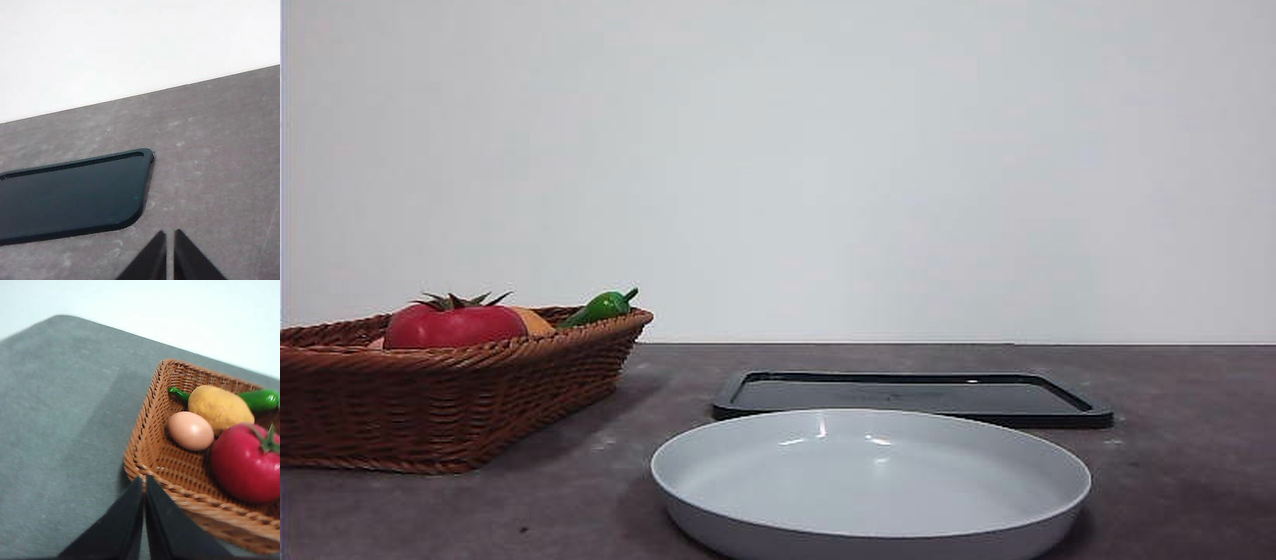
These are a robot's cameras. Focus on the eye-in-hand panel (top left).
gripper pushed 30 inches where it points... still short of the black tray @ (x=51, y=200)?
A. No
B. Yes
A. No
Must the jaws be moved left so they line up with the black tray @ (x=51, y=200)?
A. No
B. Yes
B. Yes
